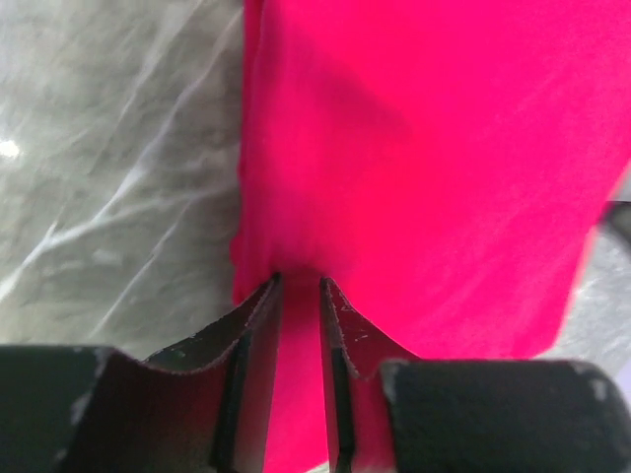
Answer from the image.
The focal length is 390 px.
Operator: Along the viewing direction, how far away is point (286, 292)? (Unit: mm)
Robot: 153 millimetres
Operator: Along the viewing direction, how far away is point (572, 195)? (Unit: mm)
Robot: 208 millimetres
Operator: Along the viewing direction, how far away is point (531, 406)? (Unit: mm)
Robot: 31 millimetres
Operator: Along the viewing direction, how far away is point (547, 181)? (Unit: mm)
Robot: 195 millimetres
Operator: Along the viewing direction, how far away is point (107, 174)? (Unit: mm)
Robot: 111 millimetres
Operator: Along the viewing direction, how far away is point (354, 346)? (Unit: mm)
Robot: 82 millimetres
